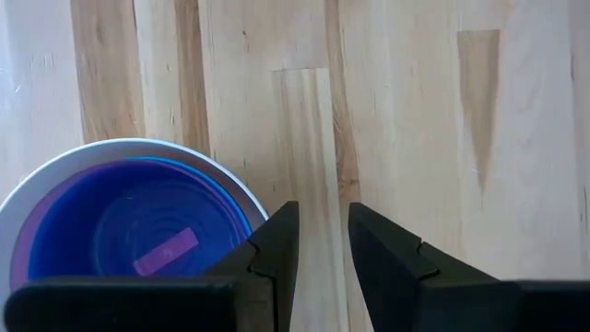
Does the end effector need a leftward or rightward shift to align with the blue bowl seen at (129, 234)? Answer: left
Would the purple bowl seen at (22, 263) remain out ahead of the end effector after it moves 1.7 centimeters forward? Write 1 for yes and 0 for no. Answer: 1
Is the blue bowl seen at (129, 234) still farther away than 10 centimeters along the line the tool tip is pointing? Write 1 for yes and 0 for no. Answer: 0
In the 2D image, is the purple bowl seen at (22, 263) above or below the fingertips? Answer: below
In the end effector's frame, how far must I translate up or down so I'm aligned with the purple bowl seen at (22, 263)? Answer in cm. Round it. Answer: down by 5
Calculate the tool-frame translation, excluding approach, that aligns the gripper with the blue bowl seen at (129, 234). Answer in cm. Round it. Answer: left by 12, down by 5
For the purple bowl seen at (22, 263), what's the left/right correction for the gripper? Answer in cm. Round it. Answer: left by 16
